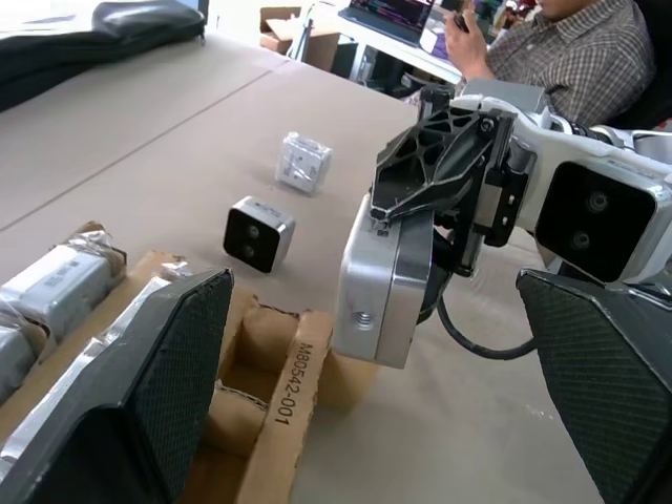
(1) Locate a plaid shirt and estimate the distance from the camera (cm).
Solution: (566, 51), 86 cm
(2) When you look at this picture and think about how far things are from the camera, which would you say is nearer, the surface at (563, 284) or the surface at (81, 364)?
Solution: surface at (563, 284)
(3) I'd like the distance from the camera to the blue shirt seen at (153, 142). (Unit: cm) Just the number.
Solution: No blue shirt visible
